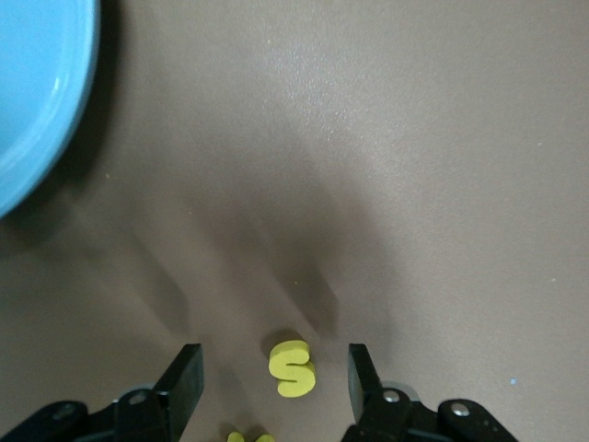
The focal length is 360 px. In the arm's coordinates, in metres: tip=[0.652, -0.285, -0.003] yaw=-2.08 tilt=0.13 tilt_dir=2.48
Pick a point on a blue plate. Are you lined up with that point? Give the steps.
Blue plate: at (48, 36)
Where the gripper would land: (275, 358)
Error right in the picture ≈ -0.081 m
Error up in the picture ≈ 0.139 m
Picture right, in the arm's axes = (cos(yaw), sin(yaw)) = (cos(-2.08), sin(-2.08)) = (-0.487, -0.873)
Picture up, in the arm's axes = (-sin(yaw), cos(yaw)) = (0.873, -0.487)
Move = error right * picture right + error up * picture up = -0.081 * (-0.487, -0.873) + 0.139 * (0.873, -0.487) = (0.161, 0.003) m
Goal = tip + move = (0.652, -0.285) + (0.161, 0.003) = (0.813, -0.282) m
Distance to move = sqrt(0.161^2 + 0.003^2) = 0.161 m
Lined up (within 0.02 m)? 0.161 >= 0.02, so no
